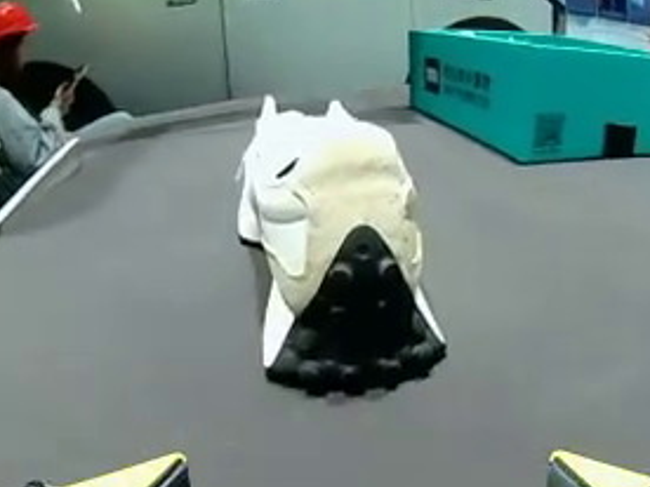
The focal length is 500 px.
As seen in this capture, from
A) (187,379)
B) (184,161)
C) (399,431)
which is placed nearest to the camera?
(399,431)

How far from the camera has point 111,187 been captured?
1.903 feet

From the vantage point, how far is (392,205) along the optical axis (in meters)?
0.212

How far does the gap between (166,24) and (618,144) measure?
7.804 ft

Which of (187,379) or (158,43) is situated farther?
(158,43)

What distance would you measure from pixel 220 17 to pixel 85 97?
2.672 feet

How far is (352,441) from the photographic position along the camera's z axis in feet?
0.677

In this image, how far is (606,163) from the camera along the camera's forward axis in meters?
0.542

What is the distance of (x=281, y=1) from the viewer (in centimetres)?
244.0

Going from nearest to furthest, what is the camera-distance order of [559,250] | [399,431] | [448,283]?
1. [399,431]
2. [448,283]
3. [559,250]

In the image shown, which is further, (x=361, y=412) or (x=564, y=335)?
(x=564, y=335)

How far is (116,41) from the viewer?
2301 millimetres

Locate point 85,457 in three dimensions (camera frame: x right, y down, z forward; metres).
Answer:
(-0.116, 0.098, 0.203)

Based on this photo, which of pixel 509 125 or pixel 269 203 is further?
pixel 509 125

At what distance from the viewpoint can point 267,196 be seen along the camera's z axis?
235mm

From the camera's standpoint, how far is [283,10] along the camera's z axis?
96.95 inches

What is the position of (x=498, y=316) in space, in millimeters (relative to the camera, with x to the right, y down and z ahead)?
(102, 42, 281)

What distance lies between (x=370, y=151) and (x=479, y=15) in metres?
2.979

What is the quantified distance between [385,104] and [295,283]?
0.722 metres

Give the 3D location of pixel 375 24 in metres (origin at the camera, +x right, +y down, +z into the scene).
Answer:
(0.261, -1.233, 2.610)

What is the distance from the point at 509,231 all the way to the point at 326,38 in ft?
8.090

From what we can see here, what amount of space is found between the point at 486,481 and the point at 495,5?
10.277ft

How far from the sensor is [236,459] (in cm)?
20.1
